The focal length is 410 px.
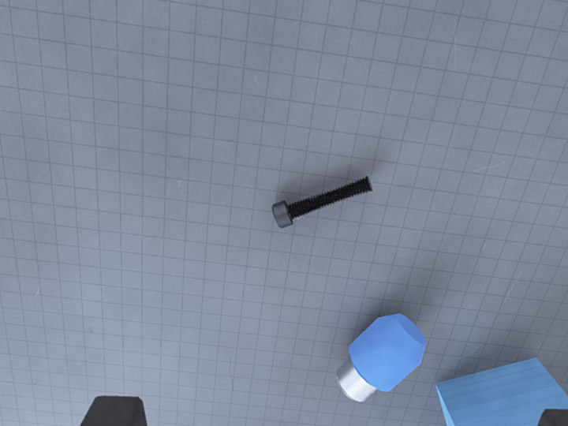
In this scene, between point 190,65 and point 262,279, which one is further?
point 262,279

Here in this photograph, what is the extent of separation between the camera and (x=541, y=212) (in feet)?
0.496

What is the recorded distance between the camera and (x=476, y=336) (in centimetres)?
17.3

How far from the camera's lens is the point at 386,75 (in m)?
0.133

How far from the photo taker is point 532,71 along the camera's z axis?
0.132m

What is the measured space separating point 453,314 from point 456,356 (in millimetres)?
23

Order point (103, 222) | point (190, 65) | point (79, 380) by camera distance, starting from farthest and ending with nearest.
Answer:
1. point (79, 380)
2. point (103, 222)
3. point (190, 65)

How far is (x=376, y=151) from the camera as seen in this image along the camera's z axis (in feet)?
0.467

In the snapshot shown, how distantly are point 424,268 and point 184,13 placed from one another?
4.90 inches

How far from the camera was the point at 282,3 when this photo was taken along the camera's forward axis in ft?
0.409

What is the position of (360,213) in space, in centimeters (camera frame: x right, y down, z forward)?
(2.8, 0.0, 15.1)

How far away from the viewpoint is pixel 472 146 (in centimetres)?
14.2

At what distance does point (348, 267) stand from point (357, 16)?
0.291 ft

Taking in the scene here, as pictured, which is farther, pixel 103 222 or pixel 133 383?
pixel 133 383

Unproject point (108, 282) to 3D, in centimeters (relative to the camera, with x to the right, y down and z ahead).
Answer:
(-7.0, 2.8, 16.2)

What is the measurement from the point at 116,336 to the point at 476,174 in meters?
0.157

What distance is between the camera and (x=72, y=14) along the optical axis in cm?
12.6
